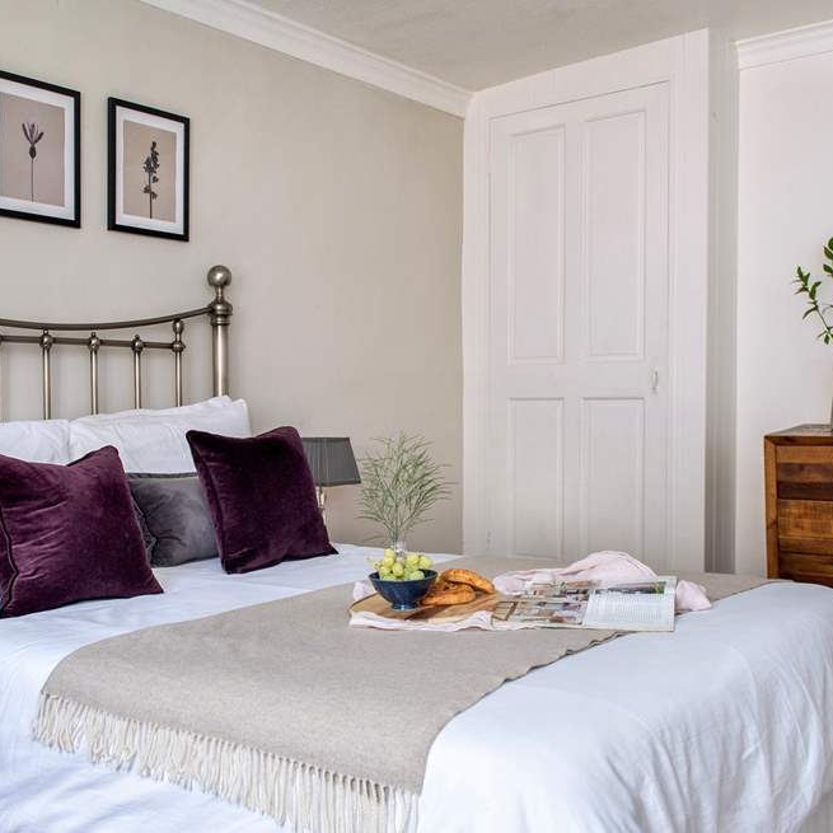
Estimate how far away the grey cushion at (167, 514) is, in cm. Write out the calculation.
Edges: (162, 474), (187, 564)
Physical span ≈ 26.5 cm
Apparent span = √((187 - 162)² + (564 - 474)²) = 93 px
Focal length ≈ 1040 px
Distance from the camera = focal length × physical span / apparent span = 1040 × 26.5 / 93 = 296.3 cm
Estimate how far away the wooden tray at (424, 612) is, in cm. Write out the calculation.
Edges: (349, 608), (493, 608)
Physical span ≈ 29.7 cm
Apparent span = 493 - 349 = 144 px
Distance from the camera = focal length × physical span / apparent span = 1040 × 29.7 / 144 = 214.5 cm
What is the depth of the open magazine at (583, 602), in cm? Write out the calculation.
Edges: (494, 608), (675, 604)
Physical span ≈ 36.9 cm
Apparent span = √((675 - 494)² + (608 - 604)²) = 181 px
Distance from the camera = focal length × physical span / apparent span = 1040 × 36.9 / 181 = 212.0 cm
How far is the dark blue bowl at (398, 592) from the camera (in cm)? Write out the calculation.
Edges: (368, 577), (436, 573)
Physical span ≈ 14.2 cm
Apparent span = √((436 - 368)² + (577 - 573)²) = 68 px
Distance from the camera = focal length × physical span / apparent span = 1040 × 14.2 / 68 = 217.2 cm
